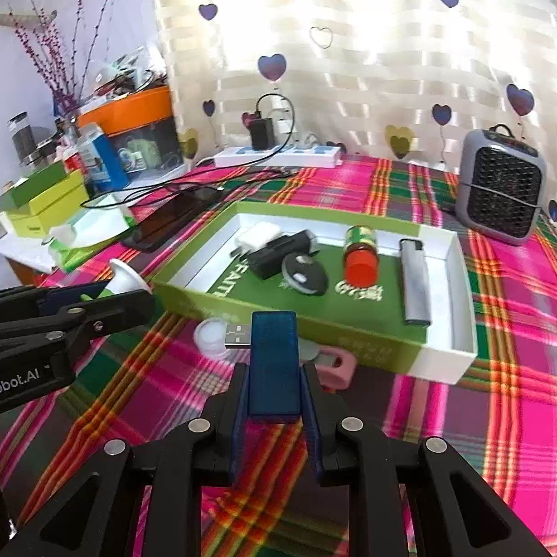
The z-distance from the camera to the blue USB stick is 11 centimetres.
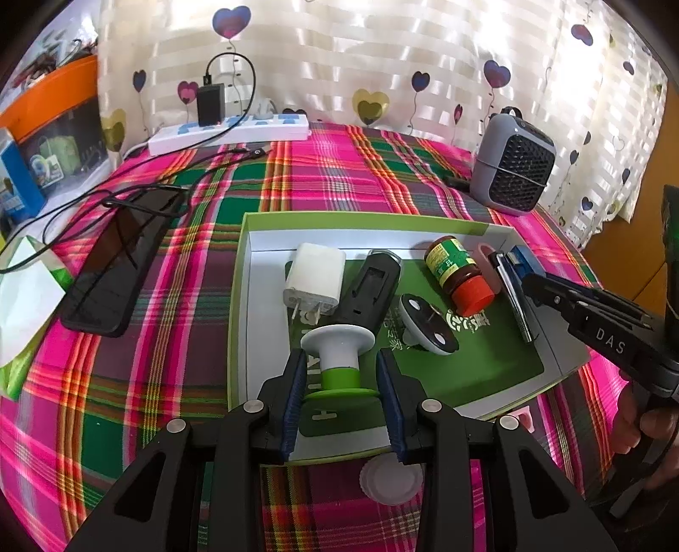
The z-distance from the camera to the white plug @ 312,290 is 15 centimetres.
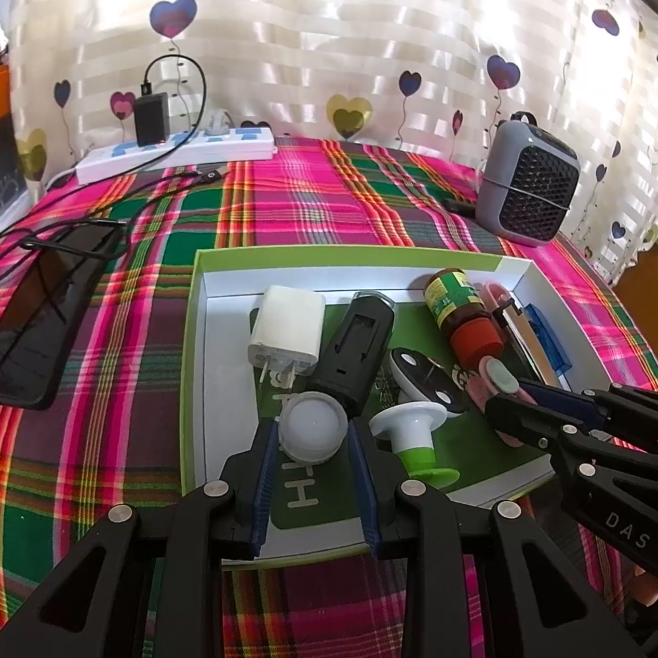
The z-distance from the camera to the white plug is 14 centimetres.
